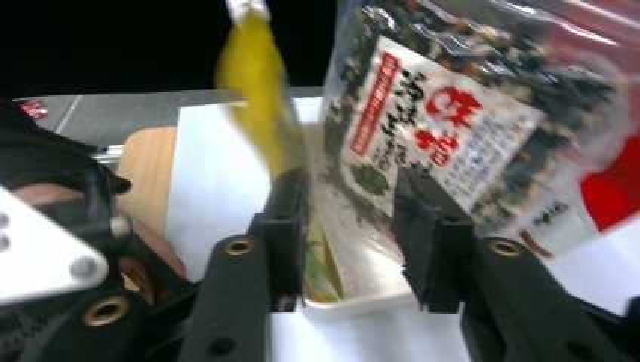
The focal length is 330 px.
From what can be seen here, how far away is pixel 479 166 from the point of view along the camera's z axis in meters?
0.193

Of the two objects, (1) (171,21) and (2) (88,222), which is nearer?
(2) (88,222)

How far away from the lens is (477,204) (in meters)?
0.207

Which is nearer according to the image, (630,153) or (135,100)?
(630,153)

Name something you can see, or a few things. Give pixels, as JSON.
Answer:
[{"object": "white tray", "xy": [363, 297]}]

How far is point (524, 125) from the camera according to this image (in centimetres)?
16.9

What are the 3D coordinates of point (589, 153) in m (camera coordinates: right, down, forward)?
(0.140, -0.014, 0.168)

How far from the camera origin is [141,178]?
14.91 inches

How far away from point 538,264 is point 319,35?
48.53 inches

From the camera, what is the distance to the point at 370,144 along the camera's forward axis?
233 millimetres

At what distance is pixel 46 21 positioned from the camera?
1.073m

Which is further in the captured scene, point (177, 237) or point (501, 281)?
point (177, 237)

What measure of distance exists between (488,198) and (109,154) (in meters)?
1.415

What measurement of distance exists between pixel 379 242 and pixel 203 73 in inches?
48.67

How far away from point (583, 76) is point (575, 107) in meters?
0.015

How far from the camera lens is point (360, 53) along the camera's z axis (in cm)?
21.0

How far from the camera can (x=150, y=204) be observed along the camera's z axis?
0.353m

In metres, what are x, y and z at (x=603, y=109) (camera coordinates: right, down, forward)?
(0.133, -0.033, 0.152)
